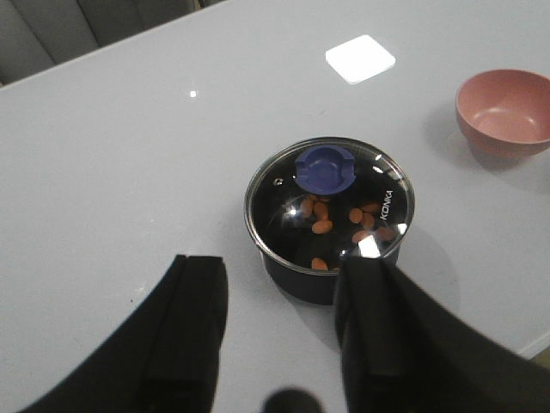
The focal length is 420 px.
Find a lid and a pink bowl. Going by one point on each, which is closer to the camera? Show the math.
Lid: pixel (327, 180), depth ≈ 39.8 cm
Pink bowl: pixel (503, 105), depth ≈ 57.5 cm
Comparison: 39.8 < 57.5
Closer: lid
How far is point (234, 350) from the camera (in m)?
0.439
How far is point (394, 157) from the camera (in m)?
0.569
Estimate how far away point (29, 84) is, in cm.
77.8
